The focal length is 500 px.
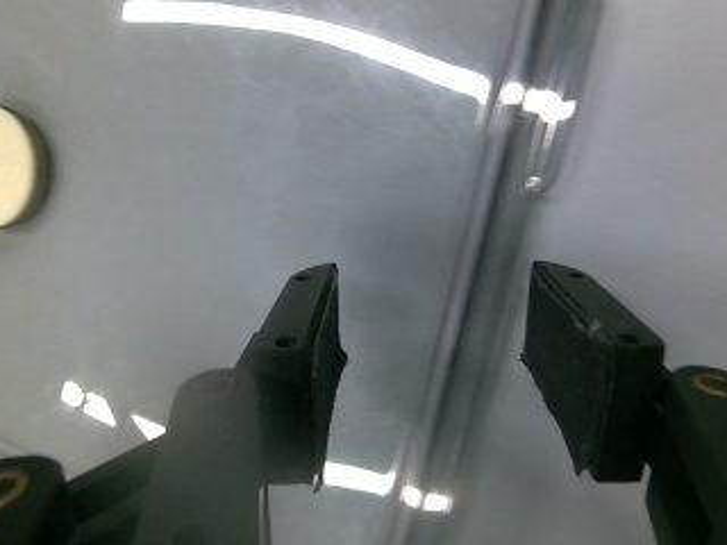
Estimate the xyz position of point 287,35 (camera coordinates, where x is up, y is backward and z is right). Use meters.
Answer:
(0.057, -0.119, -0.018)

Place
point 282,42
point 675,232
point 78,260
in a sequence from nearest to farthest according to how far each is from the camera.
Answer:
point 675,232, point 282,42, point 78,260

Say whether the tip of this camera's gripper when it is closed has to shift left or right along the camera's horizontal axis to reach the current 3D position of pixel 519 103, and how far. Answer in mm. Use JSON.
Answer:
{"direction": "right", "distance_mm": 18}

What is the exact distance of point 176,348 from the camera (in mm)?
138

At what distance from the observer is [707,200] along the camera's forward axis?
0.303 ft

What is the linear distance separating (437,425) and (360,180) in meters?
0.061

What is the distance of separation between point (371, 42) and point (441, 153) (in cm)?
3.0

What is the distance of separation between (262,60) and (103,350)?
9.3 centimetres

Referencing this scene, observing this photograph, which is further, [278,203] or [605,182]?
[278,203]

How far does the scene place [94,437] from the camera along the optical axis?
5.90 inches

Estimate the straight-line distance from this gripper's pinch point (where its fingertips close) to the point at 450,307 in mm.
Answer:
5

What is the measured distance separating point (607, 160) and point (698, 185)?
0.058 feet

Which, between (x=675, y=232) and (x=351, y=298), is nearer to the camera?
(x=675, y=232)

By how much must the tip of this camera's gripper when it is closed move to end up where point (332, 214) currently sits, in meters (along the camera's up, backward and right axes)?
(0.020, -0.008, -0.022)

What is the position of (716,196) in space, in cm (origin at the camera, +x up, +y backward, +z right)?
(1.5, -9.2, 6.9)

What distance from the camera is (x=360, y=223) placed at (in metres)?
0.117

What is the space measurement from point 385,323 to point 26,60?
12.8cm

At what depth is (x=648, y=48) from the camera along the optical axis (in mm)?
93

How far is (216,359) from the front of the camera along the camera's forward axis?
0.134 meters

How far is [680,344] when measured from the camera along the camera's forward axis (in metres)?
0.096

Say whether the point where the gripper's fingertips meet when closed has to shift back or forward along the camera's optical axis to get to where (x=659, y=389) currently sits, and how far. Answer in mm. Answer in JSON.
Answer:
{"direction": "back", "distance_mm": 48}

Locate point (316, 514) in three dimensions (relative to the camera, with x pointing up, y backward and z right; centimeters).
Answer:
(-6.3, -12.9, -1.2)

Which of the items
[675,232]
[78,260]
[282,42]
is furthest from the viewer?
[78,260]

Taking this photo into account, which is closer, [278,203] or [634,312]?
[634,312]

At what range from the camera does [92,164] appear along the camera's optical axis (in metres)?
0.141

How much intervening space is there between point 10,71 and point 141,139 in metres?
0.050

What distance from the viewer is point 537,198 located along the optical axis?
10.3 cm
